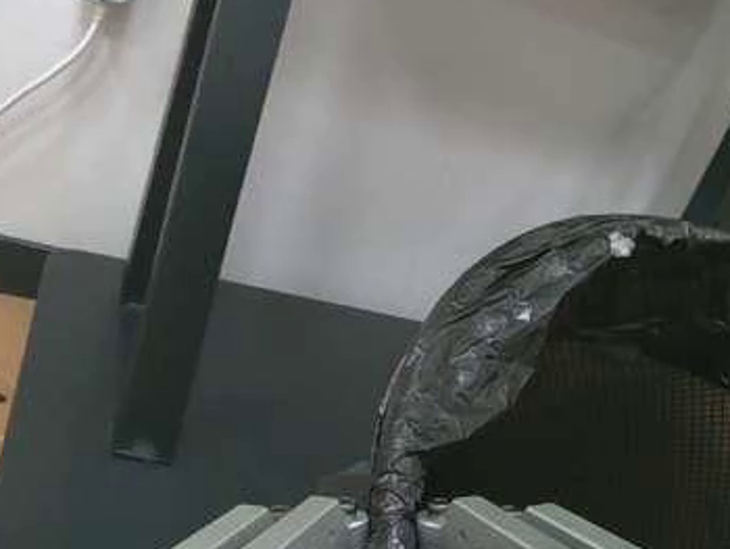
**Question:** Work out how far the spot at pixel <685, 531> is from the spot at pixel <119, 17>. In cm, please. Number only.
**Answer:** 64.1

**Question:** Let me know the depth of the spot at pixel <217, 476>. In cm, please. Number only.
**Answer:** 55.0

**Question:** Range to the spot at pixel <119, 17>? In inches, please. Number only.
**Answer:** 29.0

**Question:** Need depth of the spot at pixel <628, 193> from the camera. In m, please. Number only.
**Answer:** 0.917

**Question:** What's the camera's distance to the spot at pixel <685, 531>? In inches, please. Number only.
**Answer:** 11.7

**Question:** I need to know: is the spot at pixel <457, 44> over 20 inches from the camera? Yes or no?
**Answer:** Yes.

